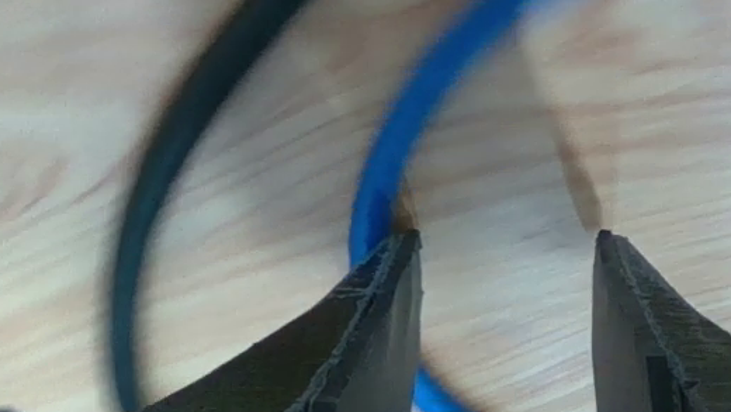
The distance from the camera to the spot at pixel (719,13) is 12.0 cm.
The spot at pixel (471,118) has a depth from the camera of 13.5 cm.
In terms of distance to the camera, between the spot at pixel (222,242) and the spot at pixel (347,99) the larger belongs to the spot at pixel (222,242).
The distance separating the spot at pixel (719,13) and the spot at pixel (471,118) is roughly 3.9 cm.
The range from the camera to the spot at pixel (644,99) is 13.1 cm.
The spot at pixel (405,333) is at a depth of 13.3 cm.
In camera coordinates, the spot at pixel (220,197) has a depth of 14.6 cm.
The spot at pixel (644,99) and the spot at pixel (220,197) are 6.7 cm apart.
